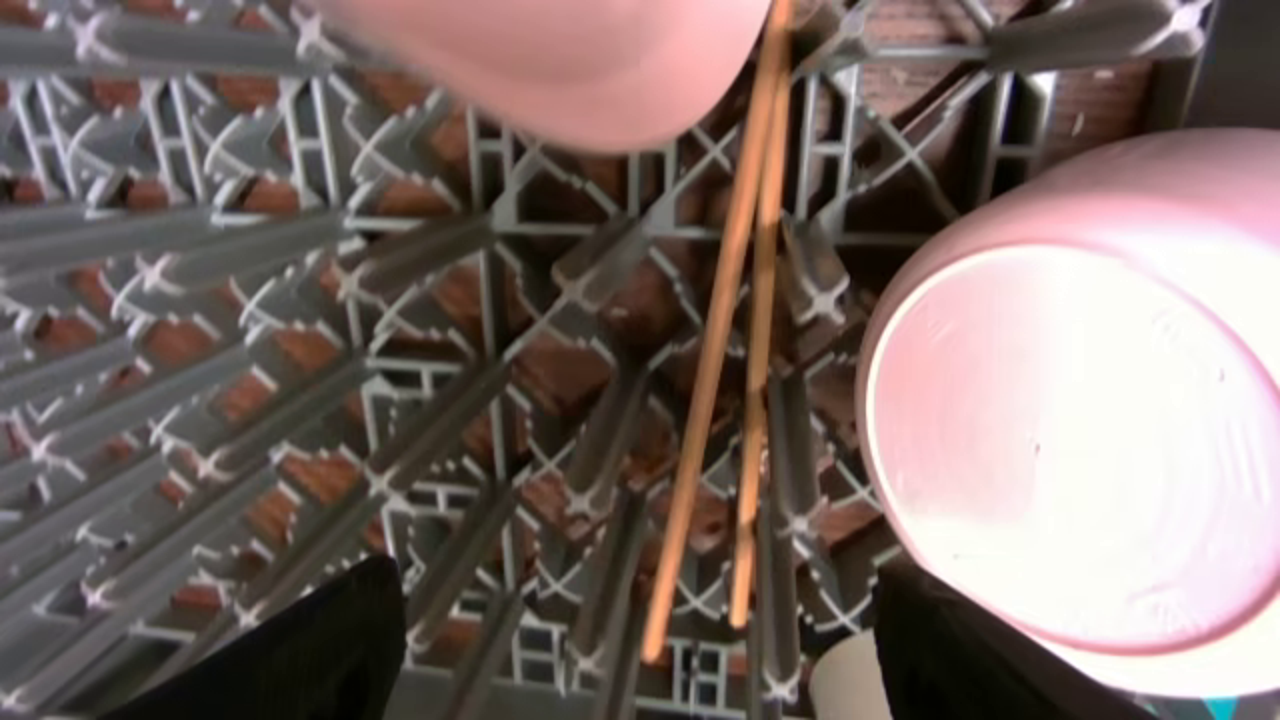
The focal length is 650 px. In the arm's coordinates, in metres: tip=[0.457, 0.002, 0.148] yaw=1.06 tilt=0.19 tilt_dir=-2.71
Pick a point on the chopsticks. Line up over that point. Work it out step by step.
Chopsticks: at (713, 381)
Spot straight below the gripper: (697, 343)
Offset right in the picture ≈ 0.005 m
Offset up in the picture ≈ -0.012 m
Picture right, in the arm's axes = (cos(yaw), sin(yaw)) = (cos(1.06), sin(1.06)) = (0.489, 0.872)
Picture up, in the arm's axes = (-sin(yaw), cos(yaw)) = (-0.872, 0.489)
Move = offset right × picture right + offset up × picture up = 0.005 × (0.489, 0.872) + (-0.012) × (-0.872, 0.489) = (0.013, -0.002) m
Goal = tip + move = (0.457, 0.002) + (0.013, -0.002) = (0.470, 0.000) m
Distance to move = √(0.013² + (-0.002)²) = 0.013 m
Lined up before moving (within 0.02 m)? 0.013 < 0.02, so yes
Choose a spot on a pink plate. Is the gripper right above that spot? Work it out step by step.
Pink plate: at (541, 49)
Spot straight below the gripper: (697, 343)
Offset right in the picture ≈ -0.017 m
Offset up in the picture ≈ 0.074 m
Picture right, in the arm's axes = (cos(yaw), sin(yaw)) = (cos(1.06), sin(1.06)) = (0.489, 0.872)
Picture up, in the arm's axes = (-sin(yaw), cos(yaw)) = (-0.872, 0.489)
Move = offset right × picture right + offset up × picture up = -0.017 × (0.489, 0.872) + 0.074 × (-0.872, 0.489) = (-0.073, 0.021) m
Goal = tip + move = (0.457, 0.002) + (-0.073, 0.021) = (0.384, 0.023) m
Distance to move = √((-0.073)² + 0.021²) = 0.076 m
Lined up (within 0.02 m)? 0.076 ≥ 0.02, so no
